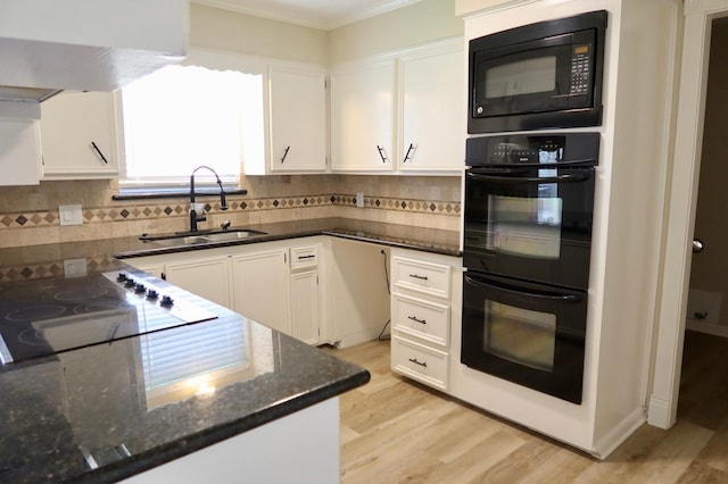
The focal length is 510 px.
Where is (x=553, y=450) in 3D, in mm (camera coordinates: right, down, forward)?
(904, 997, 2436)

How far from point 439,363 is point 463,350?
23cm

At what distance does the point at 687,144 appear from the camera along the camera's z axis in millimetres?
2438

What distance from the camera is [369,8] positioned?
3.51 m

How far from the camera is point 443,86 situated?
10.0 feet

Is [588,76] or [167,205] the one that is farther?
[167,205]

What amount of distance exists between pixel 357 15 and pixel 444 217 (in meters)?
1.56

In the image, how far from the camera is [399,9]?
3377 mm

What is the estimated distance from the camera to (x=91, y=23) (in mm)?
714

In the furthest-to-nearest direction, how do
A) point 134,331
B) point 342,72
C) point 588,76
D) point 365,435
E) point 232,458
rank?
point 342,72
point 365,435
point 588,76
point 134,331
point 232,458

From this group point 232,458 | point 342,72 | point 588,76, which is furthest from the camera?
point 342,72

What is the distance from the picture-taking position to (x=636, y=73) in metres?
2.21

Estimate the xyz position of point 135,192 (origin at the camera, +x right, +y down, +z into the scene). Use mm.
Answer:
(-1483, -322, 3316)

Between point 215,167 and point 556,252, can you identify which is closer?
point 556,252

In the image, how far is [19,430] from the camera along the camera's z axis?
90 centimetres

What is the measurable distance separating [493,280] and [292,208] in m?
2.01

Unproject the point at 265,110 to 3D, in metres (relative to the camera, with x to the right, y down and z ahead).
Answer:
(-0.69, -0.92, 3.57)

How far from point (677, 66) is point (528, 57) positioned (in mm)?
754

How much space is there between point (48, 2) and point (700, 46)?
2.66 meters

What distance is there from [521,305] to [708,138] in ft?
8.63

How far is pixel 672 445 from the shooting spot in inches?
97.3

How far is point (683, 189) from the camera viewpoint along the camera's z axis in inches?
97.2

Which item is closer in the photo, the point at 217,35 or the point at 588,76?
the point at 588,76
